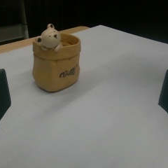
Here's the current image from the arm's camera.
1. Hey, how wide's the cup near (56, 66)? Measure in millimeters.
74 millimeters
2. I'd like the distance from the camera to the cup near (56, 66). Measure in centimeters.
23.0 centimeters
